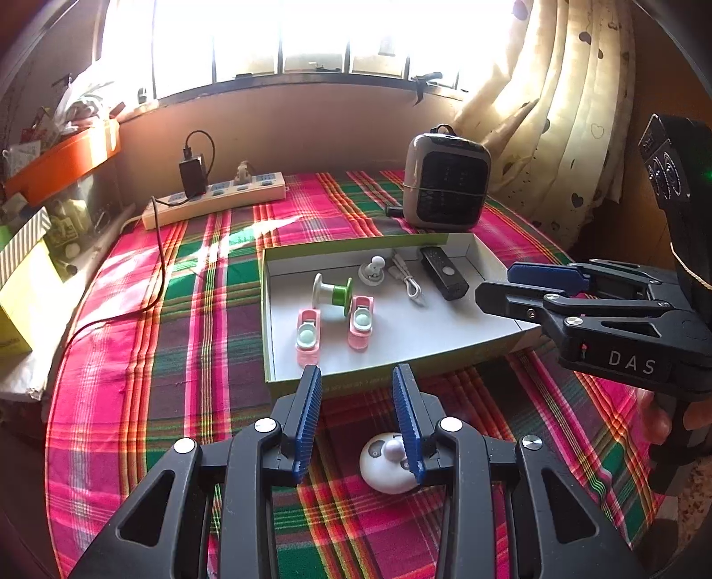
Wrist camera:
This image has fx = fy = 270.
If I'm looking through this camera, how far away is pixel column 236, row 332? No need to be exact. Tell me briefly.

Looking through the camera, pixel column 236, row 332 is about 9 inches away.

If I'm looking through this camera, how far away is pixel column 415, row 236? No need to be exact. Tell me briefly.

Looking through the camera, pixel column 415, row 236 is about 11 inches away.

If I'm looking through this camera, how far away is pixel column 260, row 449? No need to be exact. Tell me briefly.

Looking through the camera, pixel column 260, row 449 is about 3 inches away.

If I'm looking through this camera, how far away is pixel column 396, row 248? No need to be exact. Tell me briefly.

Looking through the camera, pixel column 396, row 248 is about 11 inches away.

If I'm looking through this camera, how far away is pixel column 582, row 340? No need to be exact. Tell me briefly.

Looking through the camera, pixel column 582, row 340 is about 3 inches away.

